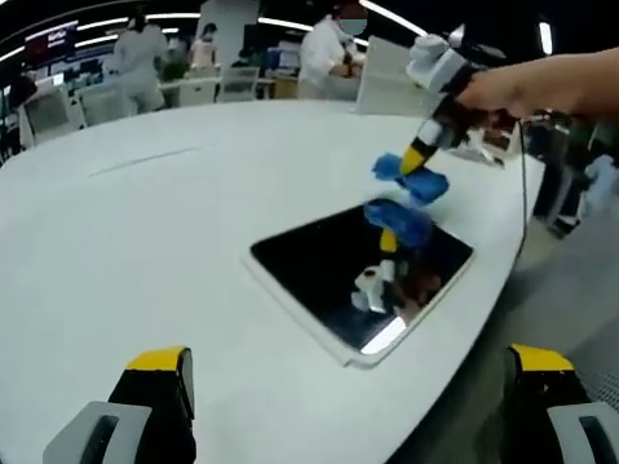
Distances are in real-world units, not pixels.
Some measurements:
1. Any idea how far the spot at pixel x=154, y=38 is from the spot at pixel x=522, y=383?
284.1 cm
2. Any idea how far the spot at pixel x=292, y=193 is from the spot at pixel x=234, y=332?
24.7 cm
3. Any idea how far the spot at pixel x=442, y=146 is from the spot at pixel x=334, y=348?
28.4 cm
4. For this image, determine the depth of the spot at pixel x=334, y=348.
19.1 cm
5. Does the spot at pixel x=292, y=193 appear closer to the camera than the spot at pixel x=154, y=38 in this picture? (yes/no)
yes
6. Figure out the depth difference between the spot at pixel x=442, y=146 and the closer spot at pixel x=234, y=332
12.1 cm
